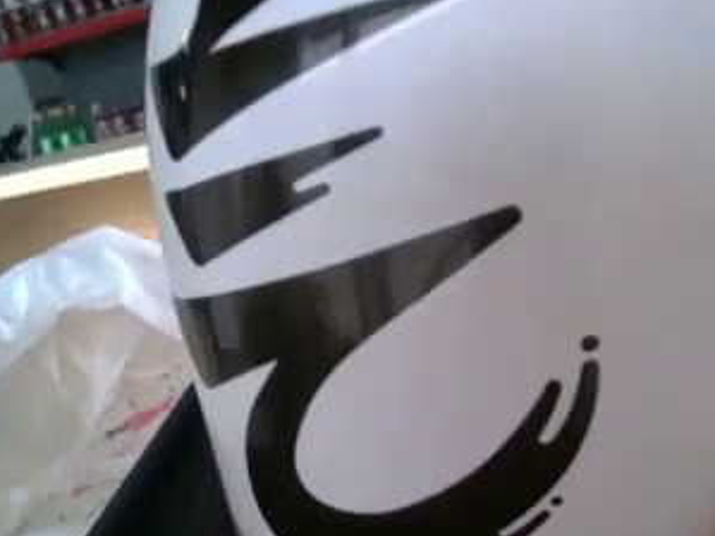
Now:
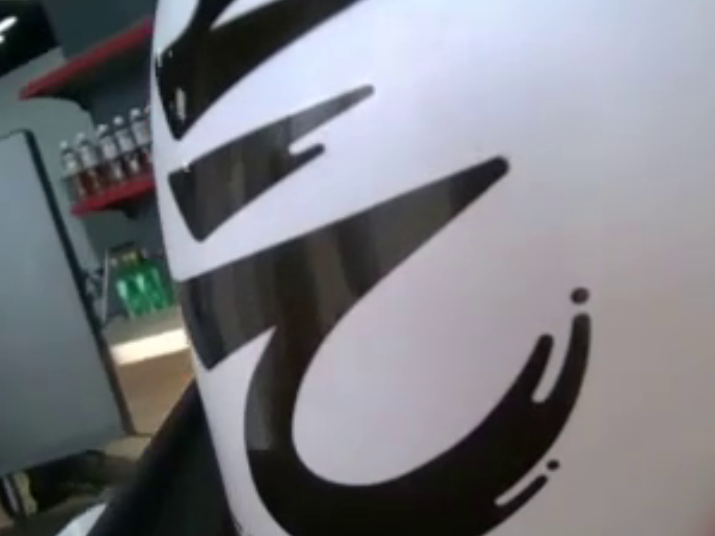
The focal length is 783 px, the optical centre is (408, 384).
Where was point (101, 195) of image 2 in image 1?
[25, 42]
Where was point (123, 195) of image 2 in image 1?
[49, 44]
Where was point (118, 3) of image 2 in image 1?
out of view
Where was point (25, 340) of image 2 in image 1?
out of view
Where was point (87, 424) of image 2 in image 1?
out of view
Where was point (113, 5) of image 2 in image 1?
out of view
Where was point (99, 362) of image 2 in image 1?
out of view
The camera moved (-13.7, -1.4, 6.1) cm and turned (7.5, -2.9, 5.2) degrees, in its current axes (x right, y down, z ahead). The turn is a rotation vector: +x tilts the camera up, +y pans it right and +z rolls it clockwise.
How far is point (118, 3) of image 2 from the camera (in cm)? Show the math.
Same point in image 1: out of view, so can't triangulate
Estimated depth ≈ 208.5 cm
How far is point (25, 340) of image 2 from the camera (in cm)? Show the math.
Same point in image 1: out of view, so can't triangulate
Estimated depth ≈ 73.6 cm
